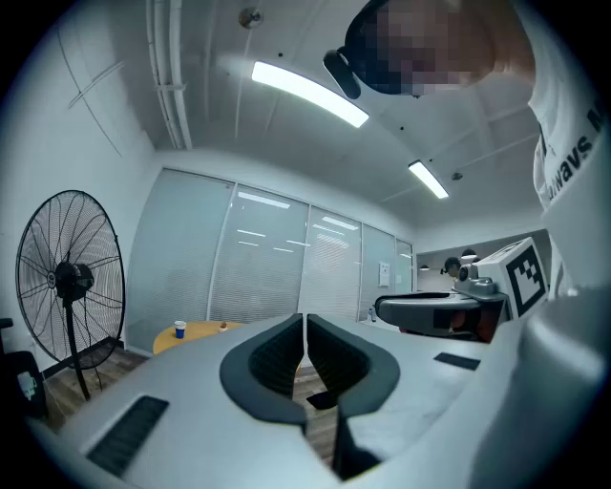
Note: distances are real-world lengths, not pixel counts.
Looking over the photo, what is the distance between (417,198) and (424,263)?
1.968m

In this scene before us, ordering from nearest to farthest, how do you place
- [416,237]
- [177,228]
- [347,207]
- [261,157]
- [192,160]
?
[177,228] → [192,160] → [261,157] → [347,207] → [416,237]

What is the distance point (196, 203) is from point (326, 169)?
7.359ft

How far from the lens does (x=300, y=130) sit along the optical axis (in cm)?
211.1

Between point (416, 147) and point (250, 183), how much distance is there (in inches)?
115.81

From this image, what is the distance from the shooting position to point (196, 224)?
1.486 m

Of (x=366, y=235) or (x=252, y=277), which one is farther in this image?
(x=366, y=235)

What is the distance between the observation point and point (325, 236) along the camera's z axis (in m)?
2.244

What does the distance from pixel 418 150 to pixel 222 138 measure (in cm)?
339.1

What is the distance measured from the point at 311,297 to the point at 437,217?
13.191 feet

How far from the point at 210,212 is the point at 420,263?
5.071m

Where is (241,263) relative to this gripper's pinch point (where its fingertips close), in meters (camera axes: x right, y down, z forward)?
(-0.797, 0.160, 1.550)

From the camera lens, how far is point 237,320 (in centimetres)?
151.6

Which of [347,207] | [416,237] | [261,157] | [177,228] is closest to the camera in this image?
[177,228]

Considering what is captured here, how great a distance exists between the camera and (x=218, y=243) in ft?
5.169

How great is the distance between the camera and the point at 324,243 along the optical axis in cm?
221.7

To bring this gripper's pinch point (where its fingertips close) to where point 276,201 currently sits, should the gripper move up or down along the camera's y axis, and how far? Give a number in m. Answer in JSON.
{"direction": "up", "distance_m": 0.697}

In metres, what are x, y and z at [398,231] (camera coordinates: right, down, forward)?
(2.342, -0.355, 3.264)

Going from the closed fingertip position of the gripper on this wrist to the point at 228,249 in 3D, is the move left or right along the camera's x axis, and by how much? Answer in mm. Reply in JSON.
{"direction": "left", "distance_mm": 942}

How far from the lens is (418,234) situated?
353.8 cm

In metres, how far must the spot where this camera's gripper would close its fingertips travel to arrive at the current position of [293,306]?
1.898

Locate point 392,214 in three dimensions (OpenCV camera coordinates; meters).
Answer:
(2.189, -0.788, 3.262)

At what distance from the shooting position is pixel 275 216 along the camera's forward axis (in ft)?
6.411

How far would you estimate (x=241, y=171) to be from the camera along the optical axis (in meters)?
1.832

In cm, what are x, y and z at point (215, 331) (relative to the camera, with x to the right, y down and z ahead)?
(-73.0, 69.7, 94.6)

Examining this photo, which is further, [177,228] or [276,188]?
[276,188]
